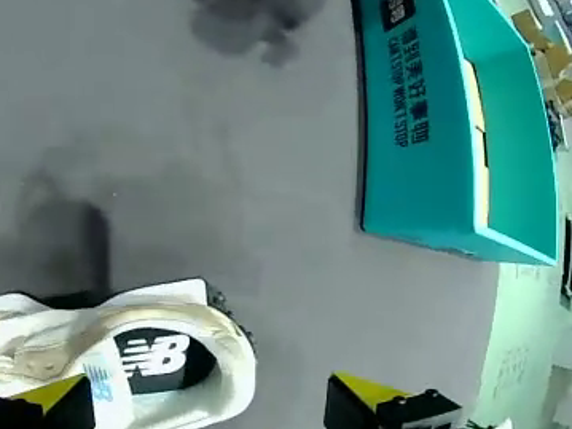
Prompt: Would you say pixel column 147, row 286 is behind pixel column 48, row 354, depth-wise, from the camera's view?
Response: yes

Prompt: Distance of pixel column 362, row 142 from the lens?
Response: 37.2 centimeters

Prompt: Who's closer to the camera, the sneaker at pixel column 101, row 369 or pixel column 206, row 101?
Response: the sneaker at pixel column 101, row 369

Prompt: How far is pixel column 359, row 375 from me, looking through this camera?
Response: 35.0 centimeters

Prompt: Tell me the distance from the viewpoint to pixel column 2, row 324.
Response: 15.1 centimeters

